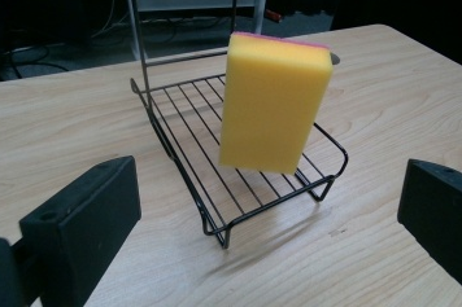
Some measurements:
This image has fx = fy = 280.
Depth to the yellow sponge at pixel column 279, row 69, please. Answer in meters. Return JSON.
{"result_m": 0.184}

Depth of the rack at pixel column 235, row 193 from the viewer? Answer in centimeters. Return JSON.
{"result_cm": 27.9}

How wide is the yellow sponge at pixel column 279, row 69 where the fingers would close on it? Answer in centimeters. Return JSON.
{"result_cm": 6.6}

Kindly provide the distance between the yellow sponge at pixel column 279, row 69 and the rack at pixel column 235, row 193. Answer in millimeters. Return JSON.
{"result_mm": 138}

